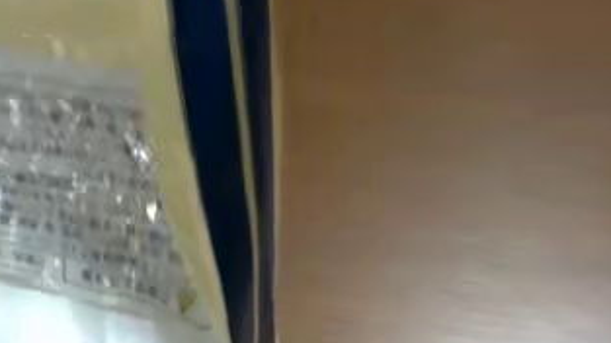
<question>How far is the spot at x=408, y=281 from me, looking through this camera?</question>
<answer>21.0 cm</answer>
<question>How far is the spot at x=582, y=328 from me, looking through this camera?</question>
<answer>21.6 cm</answer>
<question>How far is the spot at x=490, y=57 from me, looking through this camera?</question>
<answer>19.0 cm</answer>
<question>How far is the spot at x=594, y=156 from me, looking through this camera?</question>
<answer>19.9 cm</answer>
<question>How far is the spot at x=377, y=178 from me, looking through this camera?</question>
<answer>20.0 cm</answer>
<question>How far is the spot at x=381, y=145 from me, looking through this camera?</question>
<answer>19.7 cm</answer>
